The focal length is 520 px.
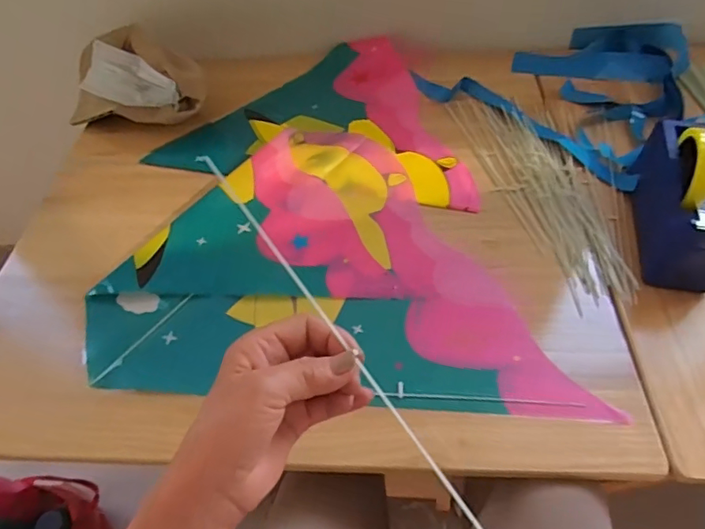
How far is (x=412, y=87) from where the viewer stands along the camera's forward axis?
2.969 feet

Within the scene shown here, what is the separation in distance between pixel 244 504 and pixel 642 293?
526mm

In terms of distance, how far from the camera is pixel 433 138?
32.61 inches

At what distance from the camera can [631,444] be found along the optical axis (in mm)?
510

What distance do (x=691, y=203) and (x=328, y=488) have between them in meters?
0.512

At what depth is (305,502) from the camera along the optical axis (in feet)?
1.867

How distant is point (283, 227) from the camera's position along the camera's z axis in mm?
701

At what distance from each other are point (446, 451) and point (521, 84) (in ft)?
2.132

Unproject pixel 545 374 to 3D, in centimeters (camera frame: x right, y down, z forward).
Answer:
(20.1, 11.5, 55.4)

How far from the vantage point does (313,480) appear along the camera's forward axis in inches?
23.32

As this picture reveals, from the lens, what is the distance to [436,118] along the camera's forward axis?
2.822 ft

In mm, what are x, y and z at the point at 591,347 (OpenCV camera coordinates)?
(264, 91, 588)

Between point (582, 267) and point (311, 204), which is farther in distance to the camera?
point (311, 204)

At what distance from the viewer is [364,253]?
677mm

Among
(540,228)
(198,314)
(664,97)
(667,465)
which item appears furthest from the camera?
(664,97)

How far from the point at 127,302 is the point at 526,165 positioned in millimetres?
570

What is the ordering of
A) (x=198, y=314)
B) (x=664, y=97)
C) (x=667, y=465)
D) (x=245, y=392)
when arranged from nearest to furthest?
(x=245, y=392)
(x=667, y=465)
(x=198, y=314)
(x=664, y=97)

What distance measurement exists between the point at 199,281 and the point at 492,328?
0.358m

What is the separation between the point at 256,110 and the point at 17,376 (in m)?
0.536

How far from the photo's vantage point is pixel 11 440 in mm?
675

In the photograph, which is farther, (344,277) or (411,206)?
(411,206)

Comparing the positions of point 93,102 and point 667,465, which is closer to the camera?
point 667,465

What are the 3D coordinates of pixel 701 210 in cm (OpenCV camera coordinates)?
(37.6, -5.8, 57.9)
